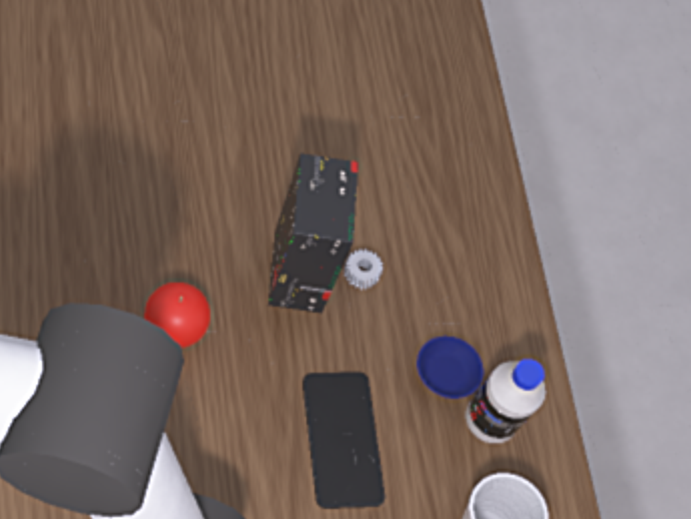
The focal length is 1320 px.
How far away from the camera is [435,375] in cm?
150.0

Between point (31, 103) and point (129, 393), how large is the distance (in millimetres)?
777

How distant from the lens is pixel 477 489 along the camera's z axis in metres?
1.360

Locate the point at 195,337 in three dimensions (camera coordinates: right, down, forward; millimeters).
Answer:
(-162, 85, 1419)

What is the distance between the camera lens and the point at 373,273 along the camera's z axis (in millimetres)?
1530

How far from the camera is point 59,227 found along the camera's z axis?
1495 millimetres

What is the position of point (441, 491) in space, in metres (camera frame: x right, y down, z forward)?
(0.104, 0.252, 1.439)

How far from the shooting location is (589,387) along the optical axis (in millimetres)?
2601

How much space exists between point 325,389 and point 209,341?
0.460 feet

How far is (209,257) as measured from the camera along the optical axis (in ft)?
4.976

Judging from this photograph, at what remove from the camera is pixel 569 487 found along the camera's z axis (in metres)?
1.473

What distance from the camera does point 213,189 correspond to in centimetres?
156.2

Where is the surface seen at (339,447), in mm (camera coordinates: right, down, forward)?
(-6, 204, 1429)

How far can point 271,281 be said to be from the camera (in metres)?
1.503
